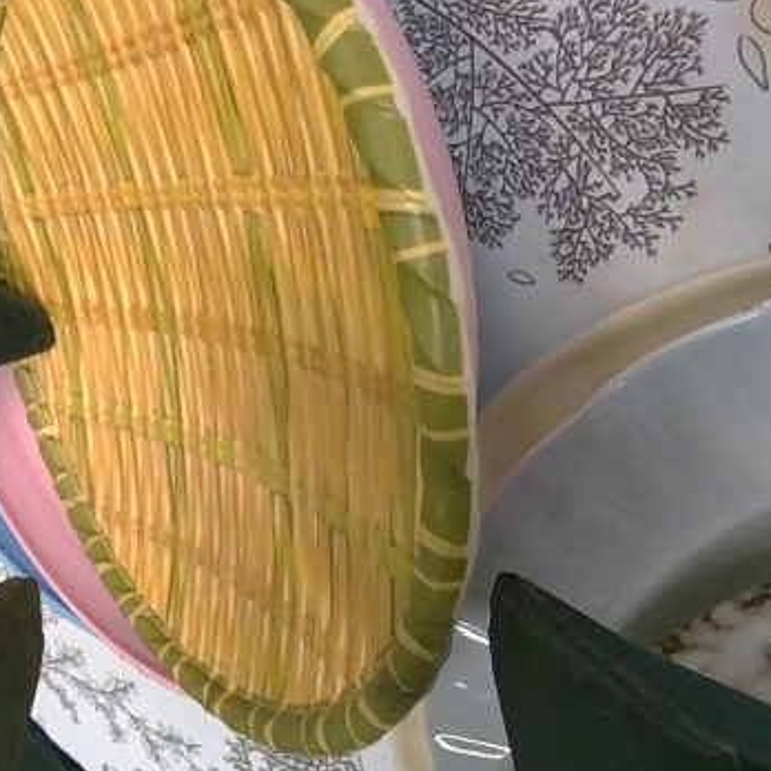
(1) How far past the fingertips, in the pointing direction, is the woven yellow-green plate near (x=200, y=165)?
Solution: It's 74 mm.
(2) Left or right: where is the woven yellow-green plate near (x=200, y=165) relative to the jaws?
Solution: From what I can see, left.
